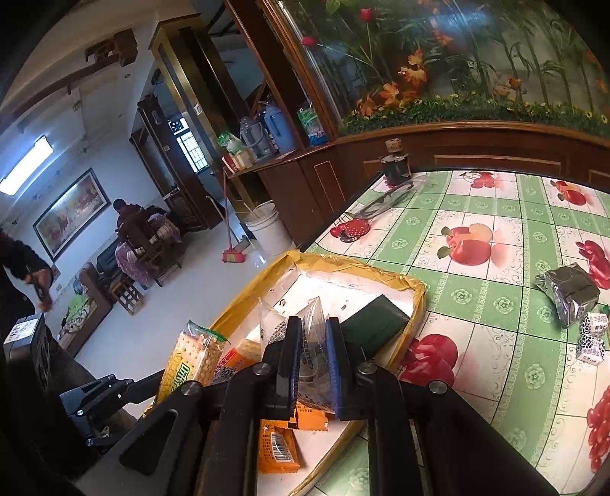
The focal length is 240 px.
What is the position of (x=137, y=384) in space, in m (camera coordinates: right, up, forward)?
(-0.148, -0.103, 0.138)

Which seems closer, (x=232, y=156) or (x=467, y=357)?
(x=467, y=357)

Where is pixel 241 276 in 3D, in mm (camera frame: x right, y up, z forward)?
(-603, -117, 1967)

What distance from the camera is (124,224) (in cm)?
204.7

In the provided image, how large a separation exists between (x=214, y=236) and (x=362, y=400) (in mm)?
3352

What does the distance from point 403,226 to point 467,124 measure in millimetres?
855

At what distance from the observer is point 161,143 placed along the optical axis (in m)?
2.631

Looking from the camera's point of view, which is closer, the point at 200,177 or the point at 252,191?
the point at 252,191

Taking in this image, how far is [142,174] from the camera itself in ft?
11.769

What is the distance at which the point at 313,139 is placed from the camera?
1288 mm

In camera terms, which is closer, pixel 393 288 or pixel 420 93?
pixel 393 288

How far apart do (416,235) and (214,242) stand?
9.801ft

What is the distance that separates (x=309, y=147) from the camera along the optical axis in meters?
1.332

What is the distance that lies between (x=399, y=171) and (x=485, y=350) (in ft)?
1.245

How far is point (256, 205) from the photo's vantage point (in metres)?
2.037

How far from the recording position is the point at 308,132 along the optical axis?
128.6cm

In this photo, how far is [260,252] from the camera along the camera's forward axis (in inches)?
84.90

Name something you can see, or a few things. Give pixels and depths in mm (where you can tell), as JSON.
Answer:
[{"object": "crumpled silver foil pouch", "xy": [570, 292]}, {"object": "flat dark green packet", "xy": [376, 324], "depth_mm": 201}]
